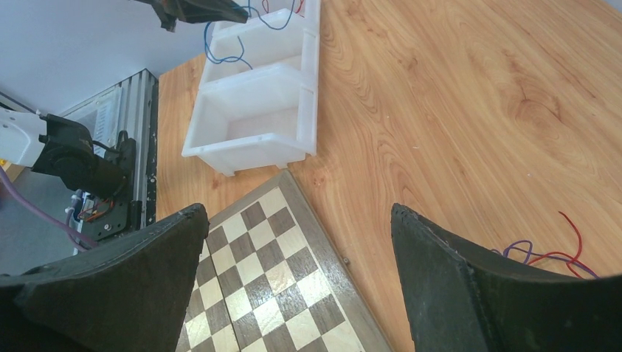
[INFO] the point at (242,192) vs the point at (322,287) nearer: the point at (322,287)
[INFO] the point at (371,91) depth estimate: 47 centimetres
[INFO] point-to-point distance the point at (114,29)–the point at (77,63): 12 centimetres
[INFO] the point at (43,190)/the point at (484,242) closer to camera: the point at (484,242)
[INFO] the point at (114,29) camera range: 64 centimetres
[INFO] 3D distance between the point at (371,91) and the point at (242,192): 25 centimetres
